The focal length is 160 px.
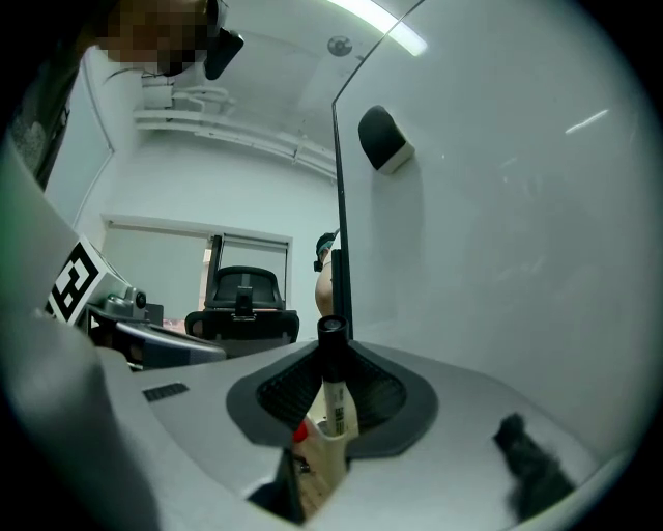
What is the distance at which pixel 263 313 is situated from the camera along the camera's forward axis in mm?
618

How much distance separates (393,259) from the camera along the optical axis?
17.2 cm

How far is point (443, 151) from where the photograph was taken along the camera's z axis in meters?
0.115

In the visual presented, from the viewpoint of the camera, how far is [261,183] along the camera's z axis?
1.627 m

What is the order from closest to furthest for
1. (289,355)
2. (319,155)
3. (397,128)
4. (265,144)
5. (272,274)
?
(289,355), (397,128), (272,274), (265,144), (319,155)

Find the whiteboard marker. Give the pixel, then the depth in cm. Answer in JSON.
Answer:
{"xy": [332, 386], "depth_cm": 9.4}

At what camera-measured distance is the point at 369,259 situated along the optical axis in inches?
8.22

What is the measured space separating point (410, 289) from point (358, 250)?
10.3 centimetres

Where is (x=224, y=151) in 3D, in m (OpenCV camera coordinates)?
(-1.332, -1.368, 1.417)

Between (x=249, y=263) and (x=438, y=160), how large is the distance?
174.5 centimetres

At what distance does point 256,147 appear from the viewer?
4.785 ft

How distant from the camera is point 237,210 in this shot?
1.448 metres

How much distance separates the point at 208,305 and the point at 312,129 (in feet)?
8.310

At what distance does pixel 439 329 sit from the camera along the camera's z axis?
0.380 ft

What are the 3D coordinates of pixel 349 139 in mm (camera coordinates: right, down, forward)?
(32, -267, 280)

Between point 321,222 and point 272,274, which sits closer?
point 272,274

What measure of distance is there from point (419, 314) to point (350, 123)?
397 millimetres

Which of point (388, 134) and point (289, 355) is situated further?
point (388, 134)
